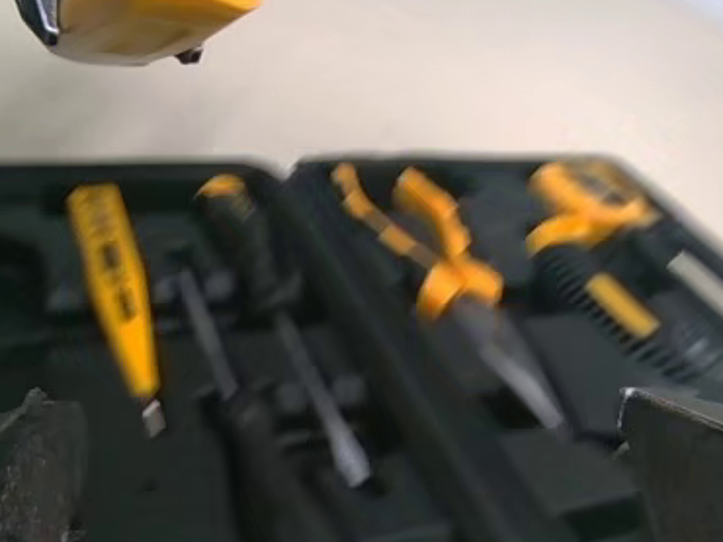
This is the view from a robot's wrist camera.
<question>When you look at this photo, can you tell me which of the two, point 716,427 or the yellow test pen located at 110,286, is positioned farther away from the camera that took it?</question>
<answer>yellow test pen located at 110,286</answer>
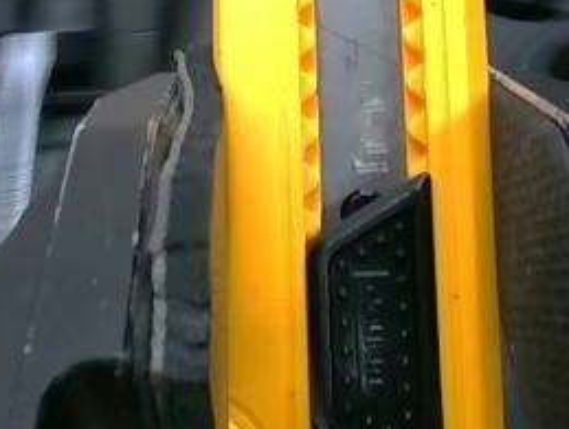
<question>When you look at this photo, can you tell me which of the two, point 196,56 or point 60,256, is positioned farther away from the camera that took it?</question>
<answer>point 196,56</answer>
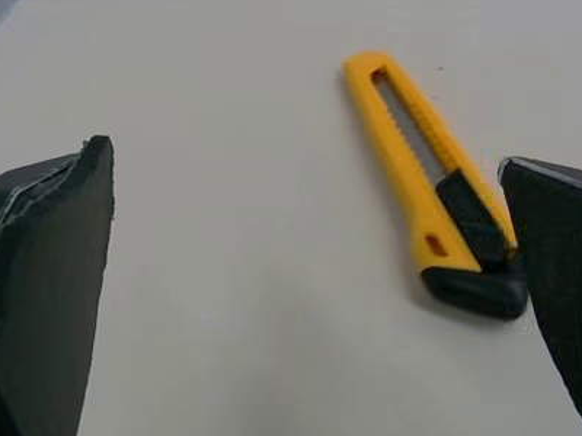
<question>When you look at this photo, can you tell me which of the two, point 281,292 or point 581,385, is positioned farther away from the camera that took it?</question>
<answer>point 281,292</answer>
